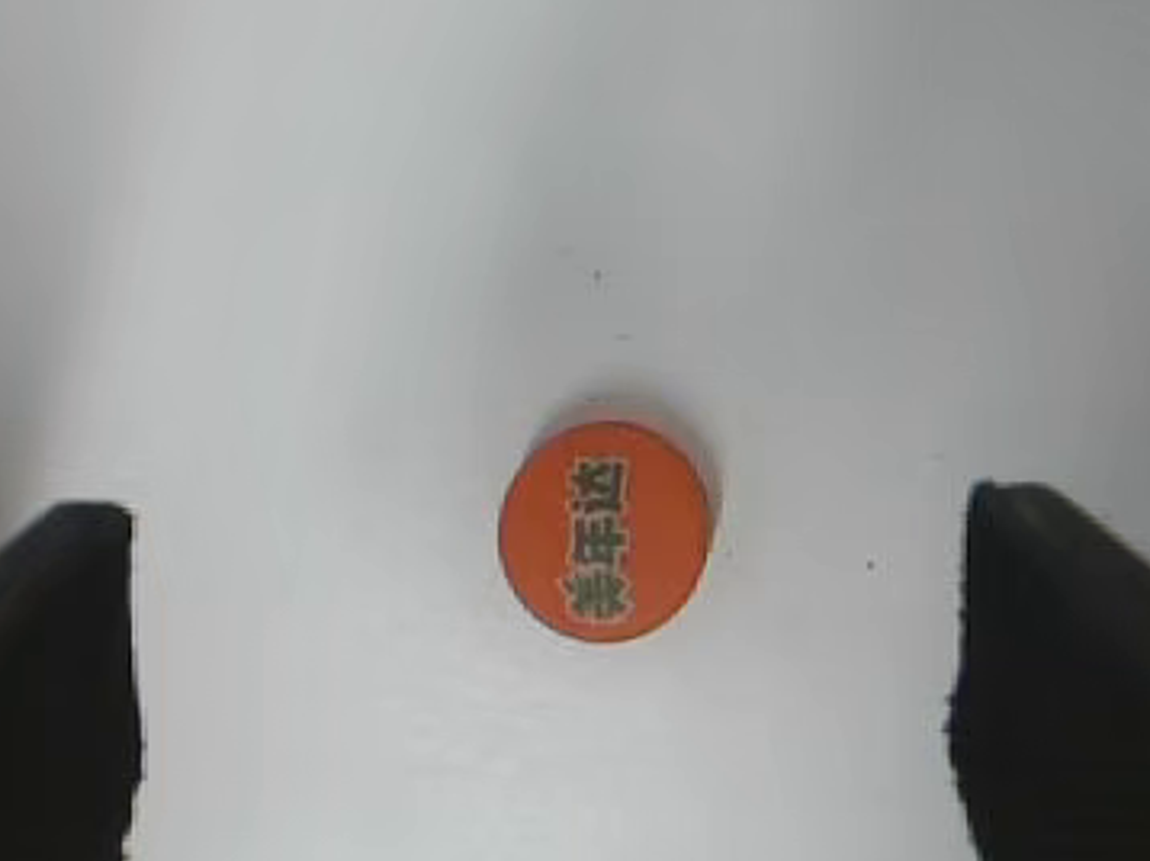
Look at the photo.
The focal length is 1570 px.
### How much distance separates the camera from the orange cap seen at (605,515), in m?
0.202 meters.

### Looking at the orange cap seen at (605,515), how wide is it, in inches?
1.1 inches.

